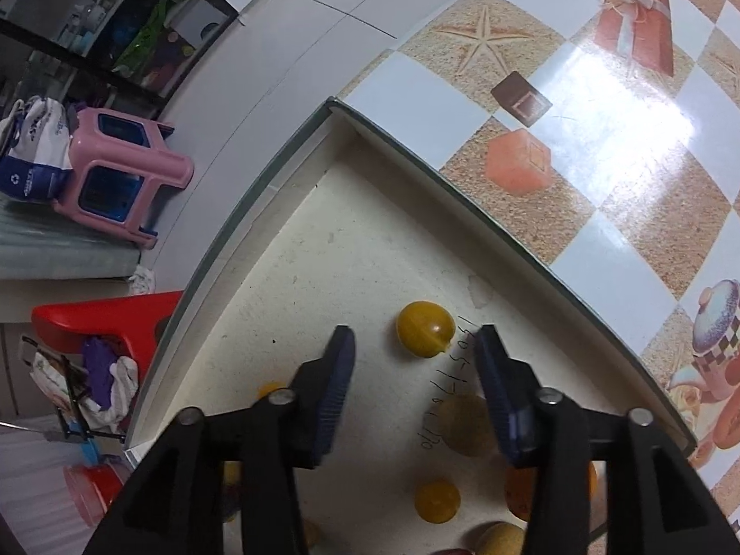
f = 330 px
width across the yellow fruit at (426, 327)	22 millimetres
